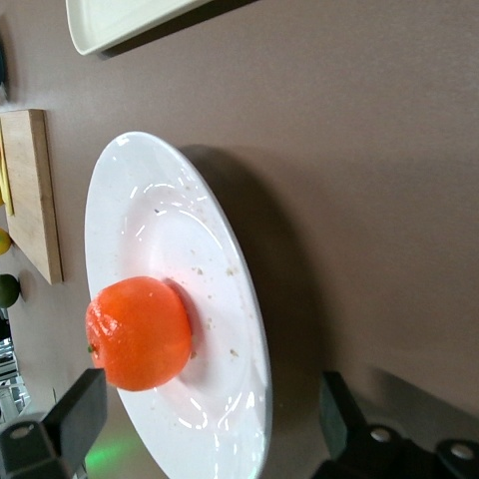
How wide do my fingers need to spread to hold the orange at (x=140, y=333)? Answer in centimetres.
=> About 6.8 cm.
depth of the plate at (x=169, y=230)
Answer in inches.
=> Estimated at 10.0 in.
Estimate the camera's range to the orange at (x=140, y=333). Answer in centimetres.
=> Roughly 22.6 cm from the viewpoint.
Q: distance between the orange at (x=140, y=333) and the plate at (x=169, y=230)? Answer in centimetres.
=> Around 6.8 cm, point to point.
